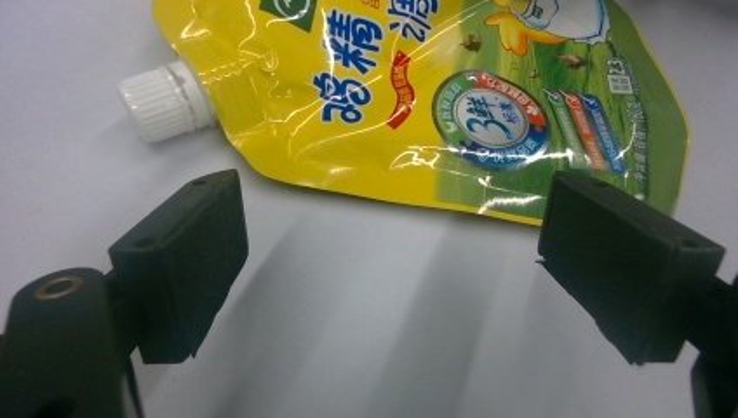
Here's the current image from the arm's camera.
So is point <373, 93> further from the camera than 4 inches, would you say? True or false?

true

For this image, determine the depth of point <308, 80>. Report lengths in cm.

13.1 centimetres or so.

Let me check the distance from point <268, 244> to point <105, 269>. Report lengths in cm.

It's about 4.4 centimetres.

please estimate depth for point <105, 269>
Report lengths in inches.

Estimated at 4.1 inches.

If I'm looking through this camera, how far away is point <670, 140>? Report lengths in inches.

It's 6.0 inches away.

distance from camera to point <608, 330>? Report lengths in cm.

Estimated at 7.7 centimetres.

